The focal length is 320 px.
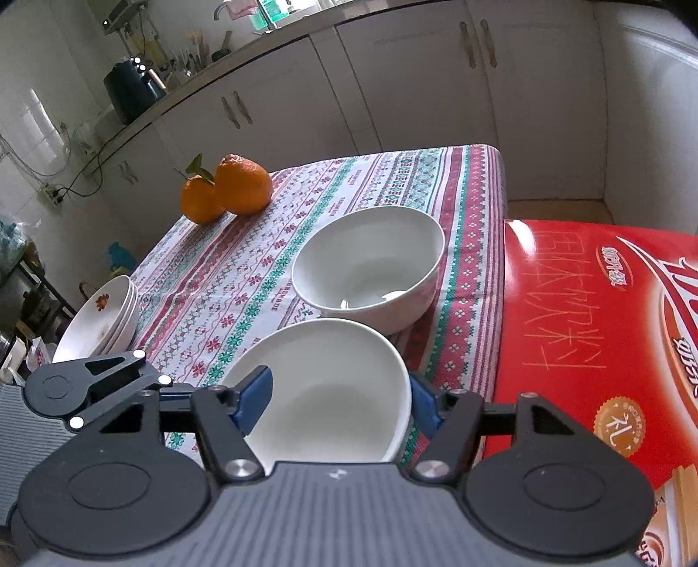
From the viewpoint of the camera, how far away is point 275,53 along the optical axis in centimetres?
78.7

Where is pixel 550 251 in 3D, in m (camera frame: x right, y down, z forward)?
(0.181, -0.040, 0.230)

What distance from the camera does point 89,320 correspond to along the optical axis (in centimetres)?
39.0

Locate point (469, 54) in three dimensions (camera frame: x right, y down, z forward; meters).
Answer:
(0.359, -0.665, 0.640)

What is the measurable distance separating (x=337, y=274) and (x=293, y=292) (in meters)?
0.057

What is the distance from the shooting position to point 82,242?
142.9 centimetres

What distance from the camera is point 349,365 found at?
0.161m

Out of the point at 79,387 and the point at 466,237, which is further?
the point at 466,237

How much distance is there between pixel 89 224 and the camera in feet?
4.804

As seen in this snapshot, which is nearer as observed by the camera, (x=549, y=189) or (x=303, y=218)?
(x=303, y=218)

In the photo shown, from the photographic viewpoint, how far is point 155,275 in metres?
0.447

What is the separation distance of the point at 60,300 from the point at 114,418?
166.1 centimetres

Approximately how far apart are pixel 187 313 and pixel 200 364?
0.088 metres

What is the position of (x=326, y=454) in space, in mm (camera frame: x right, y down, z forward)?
(-5, 81, 155)

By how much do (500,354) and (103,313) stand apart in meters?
0.501

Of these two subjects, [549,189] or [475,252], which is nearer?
[475,252]

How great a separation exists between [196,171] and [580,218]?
1.075 meters

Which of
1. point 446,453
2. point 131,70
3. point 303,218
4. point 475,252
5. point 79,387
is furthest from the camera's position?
point 131,70

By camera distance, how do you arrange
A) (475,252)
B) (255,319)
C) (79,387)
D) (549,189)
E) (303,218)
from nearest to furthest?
(79,387) < (475,252) < (255,319) < (303,218) < (549,189)

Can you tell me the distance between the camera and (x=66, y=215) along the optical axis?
1325mm

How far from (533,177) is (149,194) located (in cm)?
174.7

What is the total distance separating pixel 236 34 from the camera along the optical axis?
111.7 cm

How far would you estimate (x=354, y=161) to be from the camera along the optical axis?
45.9 cm
